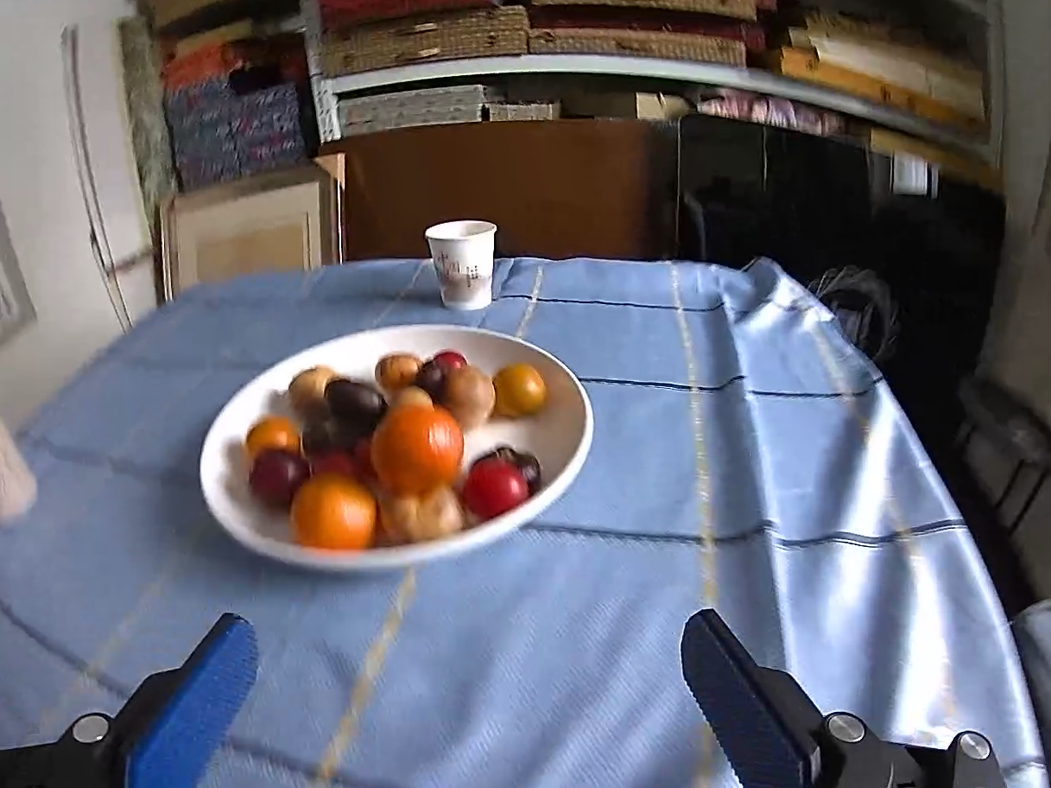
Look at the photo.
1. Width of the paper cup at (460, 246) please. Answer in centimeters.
6.0 centimeters wide.
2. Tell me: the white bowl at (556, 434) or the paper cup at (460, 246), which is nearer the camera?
The white bowl, it seems.
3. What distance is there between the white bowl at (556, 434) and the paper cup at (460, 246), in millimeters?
My estimate is 263 millimeters.
